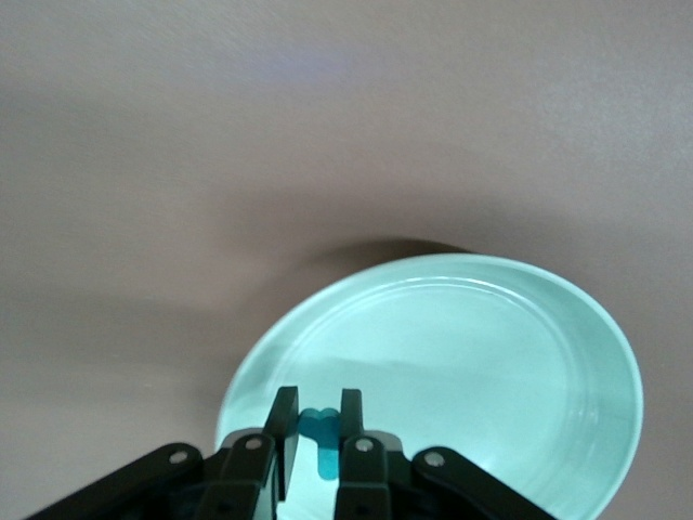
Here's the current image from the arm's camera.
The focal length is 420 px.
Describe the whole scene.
A pale mint-coloured plate rests on a plain greyish-brown surface, with a soft shadow behind it. In front of it, a black gripper with metal screws reaches in from the bottom edge. A small teal object with a rounded, lobed top is between the gripper's fingers.
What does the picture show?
A black robotic gripper has a small teal object between its fingers, over a pale mint-coloured plate on a plain surface.
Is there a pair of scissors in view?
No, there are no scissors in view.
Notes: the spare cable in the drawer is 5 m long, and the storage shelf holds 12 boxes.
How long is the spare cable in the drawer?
The spare cable in the drawer is 5 m long.
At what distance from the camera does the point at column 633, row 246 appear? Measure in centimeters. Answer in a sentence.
The point at column 633, row 246 has a depth from the camera of 19.4 cm.
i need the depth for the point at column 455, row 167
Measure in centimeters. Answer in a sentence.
The camera's distance to the point at column 455, row 167 comes out to 17.9 cm.
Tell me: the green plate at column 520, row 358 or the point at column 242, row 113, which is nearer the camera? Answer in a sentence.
Of the point at column 242, row 113 and the green plate at column 520, row 358, the one nearer the lens is the point at column 242, row 113.
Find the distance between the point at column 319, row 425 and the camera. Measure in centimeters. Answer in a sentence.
The range from the camera to the point at column 319, row 425 is 13.9 cm.
